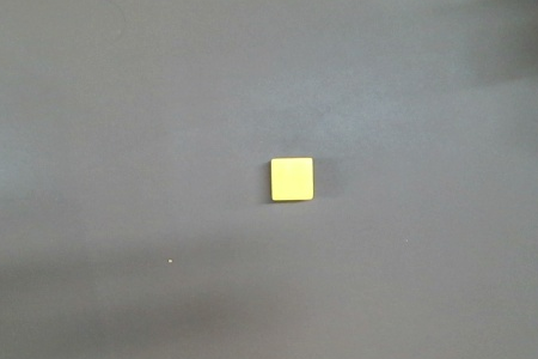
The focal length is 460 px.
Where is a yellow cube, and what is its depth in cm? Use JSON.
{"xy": [292, 171], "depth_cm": 55.6}
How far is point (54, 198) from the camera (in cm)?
61.1
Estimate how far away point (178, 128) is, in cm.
59.3
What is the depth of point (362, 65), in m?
0.574
